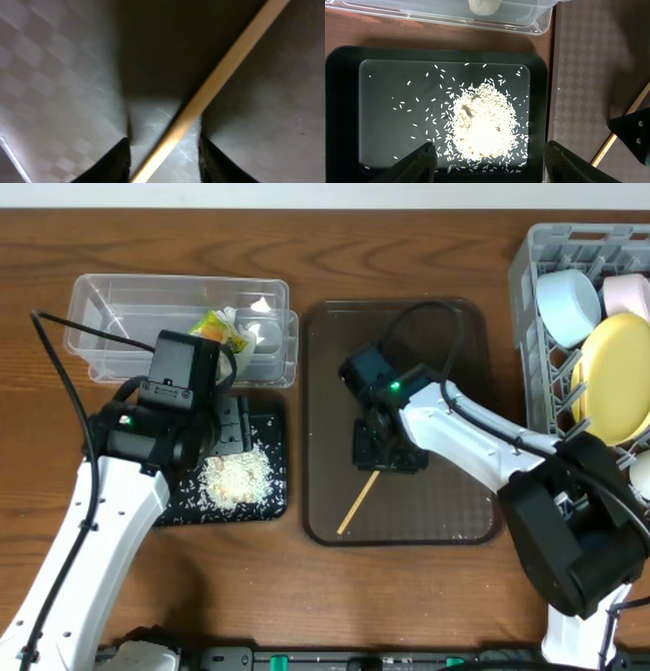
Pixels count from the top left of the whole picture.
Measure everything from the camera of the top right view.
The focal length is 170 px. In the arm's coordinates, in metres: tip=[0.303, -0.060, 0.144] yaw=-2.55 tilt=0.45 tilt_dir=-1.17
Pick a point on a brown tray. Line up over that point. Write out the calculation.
Brown tray: pixel (589, 60)
Spot straight below the gripper: (479, 113)
Offset right in the image ≈ 0.169 m
Offset up in the image ≈ 0.081 m
Image right, in the arm's axes = (cos(yaw), sin(yaw)) = (cos(-2.55), sin(-2.55)) = (-0.830, -0.558)
Image up, in the arm's axes = (-sin(yaw), cos(yaw)) = (0.558, -0.830)
Move = offset right × image right + offset up × image up = 0.169 × (-0.830, -0.558) + 0.081 × (0.558, -0.830) = (-0.095, -0.162) m
New position = tip + move = (0.303, -0.060) + (-0.095, -0.162) = (0.208, -0.222) m
Distance to move = √((-0.095)² + (-0.162)²) = 0.188 m
Lined up before moving (within 0.02 m)? 0.188 ≥ 0.02, so no
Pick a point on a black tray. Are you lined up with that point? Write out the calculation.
Black tray: pixel (345, 101)
Spot straight below the gripper: (479, 113)
Offset right in the image ≈ -0.175 m
Offset up in the image ≈ 0.019 m
Image right, in the arm's axes = (cos(yaw), sin(yaw)) = (cos(-2.55), sin(-2.55)) = (-0.830, -0.558)
Image up, in the arm's axes = (-sin(yaw), cos(yaw)) = (0.558, -0.830)
Move = offset right × image right + offset up × image up = -0.175 × (-0.830, -0.558) + 0.019 × (0.558, -0.830) = (0.156, 0.082) m
New position = tip + move = (0.303, -0.060) + (0.156, 0.082) = (0.459, 0.022) m
Distance to move = √(0.156² + 0.082²) = 0.176 m
Lined up (within 0.02 m)? 0.176 ≥ 0.02, so no
